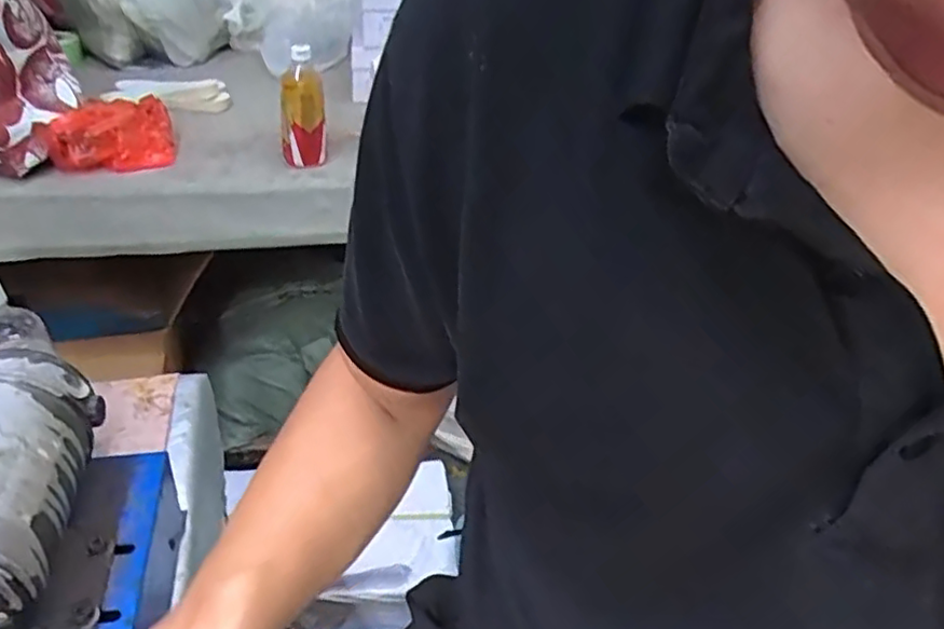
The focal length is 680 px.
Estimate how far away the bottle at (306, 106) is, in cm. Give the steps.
Endpoints: (300, 44), (304, 168)
True size: about 19.3 cm
Size in pixels = sqrt((304 - 300)^2 + (168 - 44)^2) = 124 px
Distance from the camera = focal length * true size / size in pixels = 680 * 19.3 / 124 = 105.8 cm
